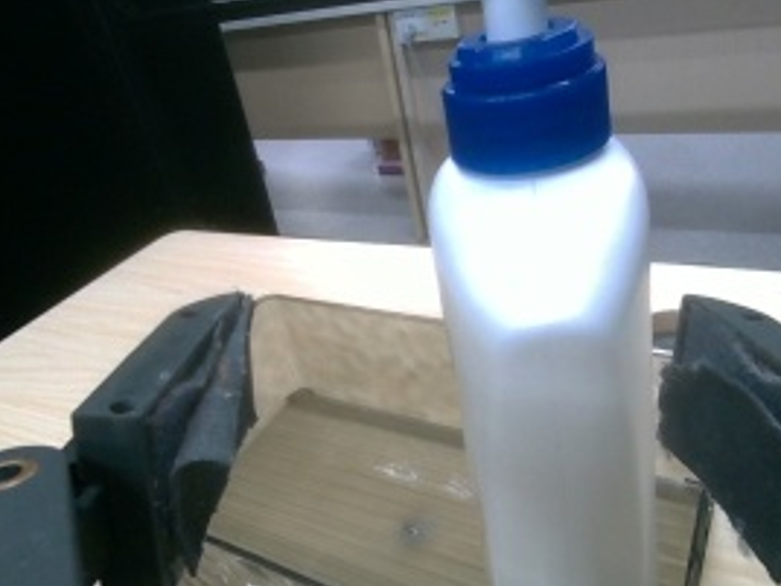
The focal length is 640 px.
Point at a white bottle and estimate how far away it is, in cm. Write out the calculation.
Pixel: (537, 205)
Edge pixels: (451, 327), (649, 319)
Size in the image = √((649 - 451)² + (327 - 319)²) = 198 px
Real size ≈ 4.0 cm
Distance = focal length × real size / size in the image = 640 × 4.0 / 198 = 12.9 cm
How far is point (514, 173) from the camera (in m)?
0.133
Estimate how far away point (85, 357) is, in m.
0.519
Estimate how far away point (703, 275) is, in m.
0.446
